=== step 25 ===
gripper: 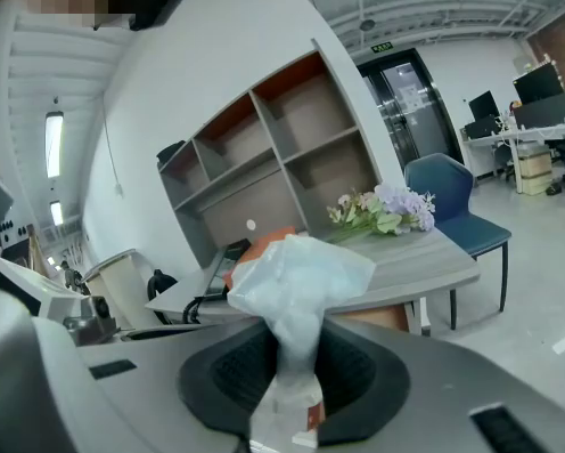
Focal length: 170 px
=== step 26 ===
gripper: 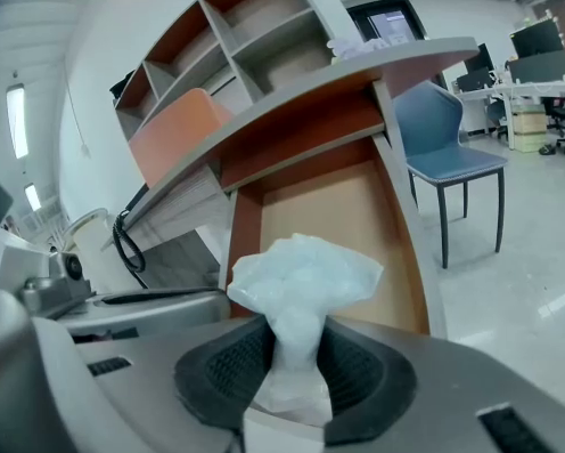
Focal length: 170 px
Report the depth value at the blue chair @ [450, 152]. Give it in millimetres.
The camera is separated from the blue chair @ [450, 152] by 570 mm.

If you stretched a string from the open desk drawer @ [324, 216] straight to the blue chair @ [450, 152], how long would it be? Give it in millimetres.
The straight-line distance between the open desk drawer @ [324, 216] and the blue chair @ [450, 152] is 919 mm.

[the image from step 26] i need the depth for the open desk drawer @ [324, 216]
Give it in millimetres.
The camera is separated from the open desk drawer @ [324, 216] by 207 mm.

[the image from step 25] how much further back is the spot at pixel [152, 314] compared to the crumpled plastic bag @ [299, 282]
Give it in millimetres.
The difference in camera distance, the spot at pixel [152, 314] minus the crumpled plastic bag @ [299, 282], is 1165 mm.

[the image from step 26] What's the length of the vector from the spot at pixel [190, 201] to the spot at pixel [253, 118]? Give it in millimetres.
In the real scene, the spot at pixel [190, 201] and the spot at pixel [253, 118] are separated by 181 mm, point to point.

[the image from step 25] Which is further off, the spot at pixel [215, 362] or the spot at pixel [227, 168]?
Of the two, the spot at pixel [215, 362] and the spot at pixel [227, 168], the farther is the spot at pixel [227, 168].

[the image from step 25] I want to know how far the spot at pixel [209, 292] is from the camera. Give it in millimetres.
The spot at pixel [209, 292] sits 405 mm from the camera.

